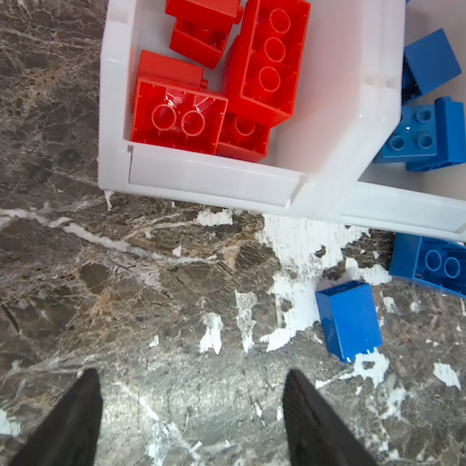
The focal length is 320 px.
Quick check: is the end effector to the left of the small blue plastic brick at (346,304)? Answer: Yes
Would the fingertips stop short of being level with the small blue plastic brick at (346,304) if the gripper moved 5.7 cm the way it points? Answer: Yes
